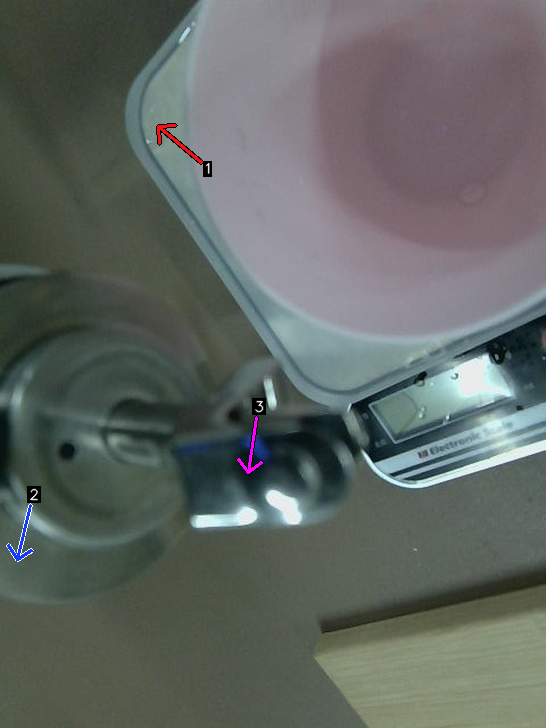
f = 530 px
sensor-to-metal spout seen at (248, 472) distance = 116 mm
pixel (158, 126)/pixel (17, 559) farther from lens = pixel (158, 126)
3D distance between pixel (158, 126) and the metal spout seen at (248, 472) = 143 mm
